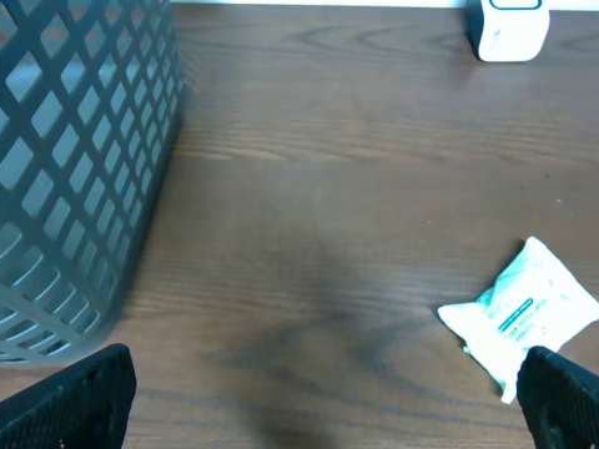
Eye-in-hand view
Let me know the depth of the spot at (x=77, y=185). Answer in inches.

~10.1 in

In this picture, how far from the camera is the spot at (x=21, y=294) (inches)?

~8.9 in

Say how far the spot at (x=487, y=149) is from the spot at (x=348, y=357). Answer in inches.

~11.5 in

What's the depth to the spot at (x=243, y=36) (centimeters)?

~59.5 cm

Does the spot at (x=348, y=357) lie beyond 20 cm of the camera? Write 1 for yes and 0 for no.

1

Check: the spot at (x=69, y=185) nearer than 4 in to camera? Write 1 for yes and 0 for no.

0

